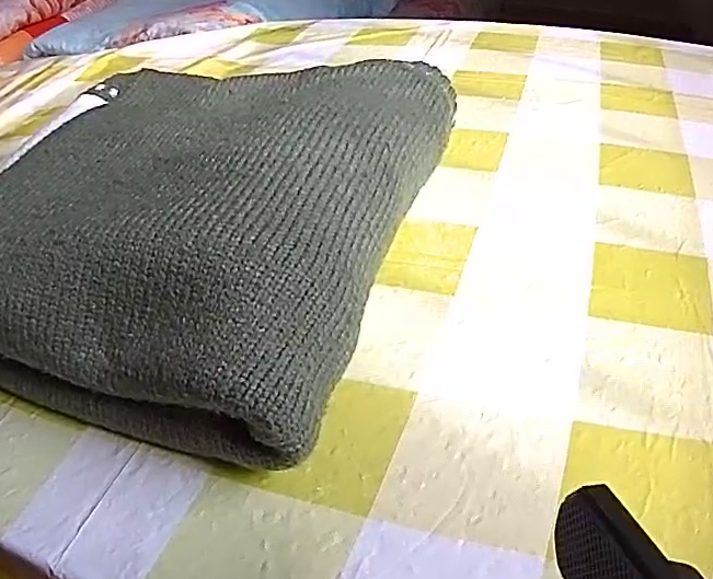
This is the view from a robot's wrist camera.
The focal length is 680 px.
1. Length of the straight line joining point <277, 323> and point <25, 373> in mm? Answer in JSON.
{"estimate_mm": 117}
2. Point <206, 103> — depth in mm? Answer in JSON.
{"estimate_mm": 336}
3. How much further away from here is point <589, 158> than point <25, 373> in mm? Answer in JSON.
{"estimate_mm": 132}
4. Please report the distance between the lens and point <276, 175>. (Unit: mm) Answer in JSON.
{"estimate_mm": 263}
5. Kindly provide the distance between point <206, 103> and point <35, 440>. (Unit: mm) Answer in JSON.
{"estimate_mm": 191}
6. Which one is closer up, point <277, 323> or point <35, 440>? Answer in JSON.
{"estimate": "point <277, 323>"}
